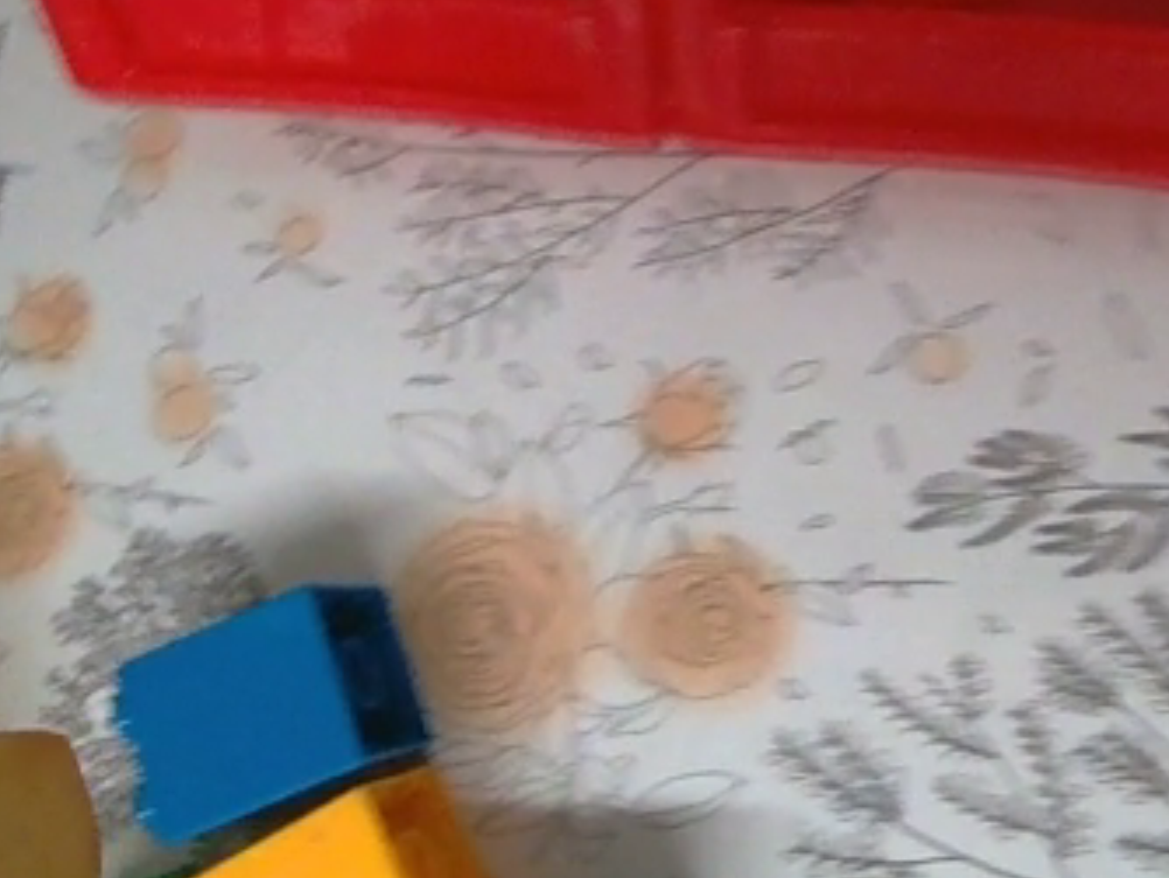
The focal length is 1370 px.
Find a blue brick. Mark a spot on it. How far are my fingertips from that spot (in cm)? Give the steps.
Where the fingertips would meet: at (762, 792), depth: about 9.3 cm
Blue brick: at (264, 701), depth: about 22.9 cm
Forward = object depth - fingertip depth = 22.9 - 9.3 = 13.6 cm
Right of the fingertips: about -8.2 cm
Down from the fingertips: about 3.7 cm
Total distance = sqrt(forward^2 + right^2 + down^2) = sqrt(13.6^2 + (-8.2)^2 + 3.7^2) = 16.3 cm
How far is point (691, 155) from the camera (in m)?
0.271
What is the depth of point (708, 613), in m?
0.251
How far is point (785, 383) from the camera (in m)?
0.258
